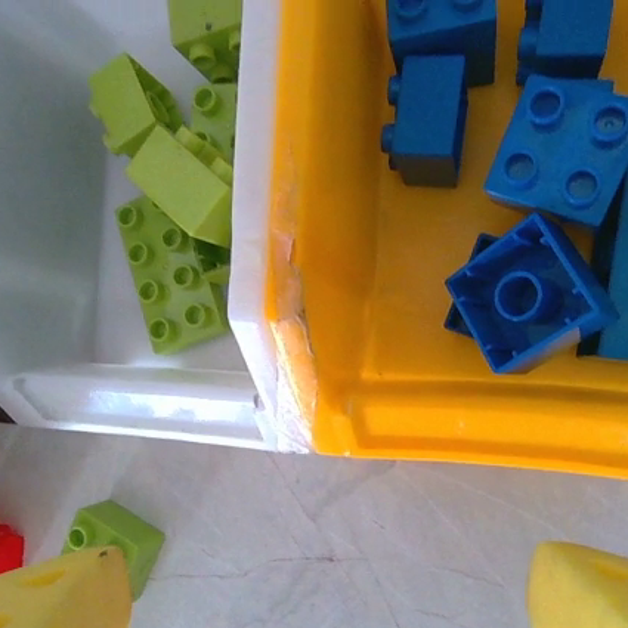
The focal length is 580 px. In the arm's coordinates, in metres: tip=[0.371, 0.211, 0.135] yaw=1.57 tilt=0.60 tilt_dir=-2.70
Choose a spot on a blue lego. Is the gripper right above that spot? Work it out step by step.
Blue lego: pixel (528, 296)
Spot straight below the gripper: (419, 478)
Offset right in the picture ≈ 0.037 m
Offset up in the picture ≈ 0.057 m
Picture right, in the arm's axes = (cos(yaw), sin(yaw)) = (cos(1.57), sin(1.57)) = (0.001, 1.000)
Picture up, in the arm's axes = (-sin(yaw), cos(yaw)) = (-1.000, 0.001)
Move = offset right × picture right + offset up × picture up = 0.037 × (0.001, 1.000) + 0.057 × (-1.000, 0.001) = (-0.057, 0.037) m
New position = tip + move = (0.371, 0.211) + (-0.057, 0.037) = (0.314, 0.248) m
Length of the move = √((-0.057)² + 0.037²) = 0.068 m
Lined up (within 0.02 m)? 0.068 ≥ 0.02, so no
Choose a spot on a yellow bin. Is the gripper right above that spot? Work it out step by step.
Yellow bin: pixel (364, 247)
Spot straight below the gripper: (419, 478)
Offset right in the picture ≈ -0.013 m
Offset up in the picture ≈ 0.079 m
Picture right, in the arm's axes = (cos(yaw), sin(yaw)) = (cos(1.57), sin(1.57)) = (0.001, 1.000)
Picture up, in the arm's axes = (-sin(yaw), cos(yaw)) = (-1.000, 0.001)
Move = offset right × picture right + offset up × picture up = -0.013 × (0.001, 1.000) + 0.079 × (-1.000, 0.001) = (-0.079, -0.013) m
New position = tip + move = (0.371, 0.211) + (-0.079, -0.013) = (0.292, 0.198) m
Length of the move = √((-0.079)² + (-0.013)²) = 0.080 m
Lined up (within 0.02 m)? 0.080 ≥ 0.02, so no
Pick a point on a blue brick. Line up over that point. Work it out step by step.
Blue brick: pixel (571, 139)
Spot straight below the gripper: (419, 478)
Offset right in the picture ≈ 0.048 m
Offset up in the picture ≈ 0.095 m
Picture right, in the arm's axes = (cos(yaw), sin(yaw)) = (cos(1.57), sin(1.57)) = (0.001, 1.000)
Picture up, in the arm's axes = (-sin(yaw), cos(yaw)) = (-1.000, 0.001)
Move = offset right × picture right + offset up × picture up = 0.048 × (0.001, 1.000) + 0.095 × (-1.000, 0.001) = (-0.095, 0.048) m
New position = tip + move = (0.371, 0.211) + (-0.095, 0.048) = (0.276, 0.259) m
Length of the move = √((-0.095)² + 0.048²) = 0.106 m
Lined up to begin with (within 0.02 m)? 0.106 ≥ 0.02, so no
